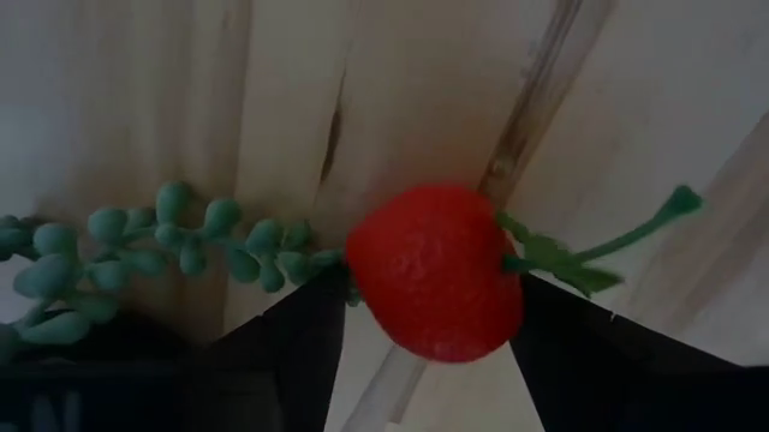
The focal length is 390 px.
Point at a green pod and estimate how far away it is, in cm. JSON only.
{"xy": [43, 281], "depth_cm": 10.3}
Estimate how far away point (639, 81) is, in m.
0.084
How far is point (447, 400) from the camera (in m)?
0.141
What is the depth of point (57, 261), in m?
0.104
